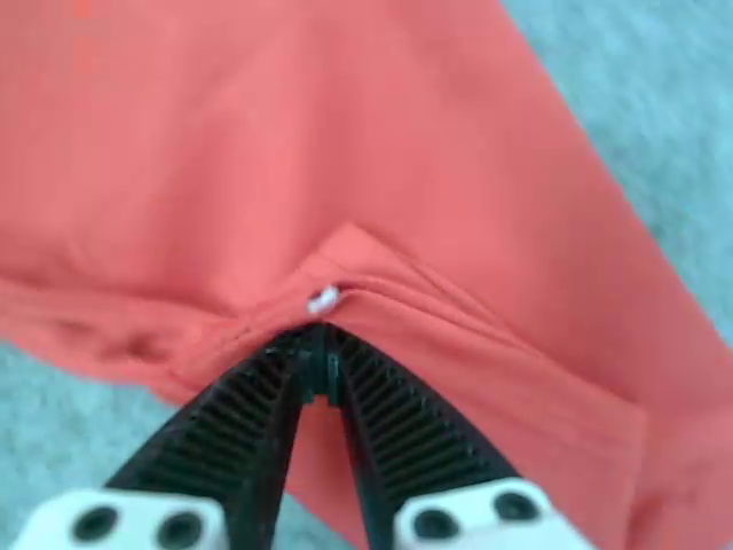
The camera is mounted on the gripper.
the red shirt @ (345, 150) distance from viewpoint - 12.7 cm
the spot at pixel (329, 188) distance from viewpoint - 12.8 cm
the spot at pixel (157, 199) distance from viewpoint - 12.3 cm
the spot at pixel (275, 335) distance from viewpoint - 13.0 cm
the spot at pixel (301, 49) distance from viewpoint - 12.1 cm
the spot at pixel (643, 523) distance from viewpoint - 14.7 cm
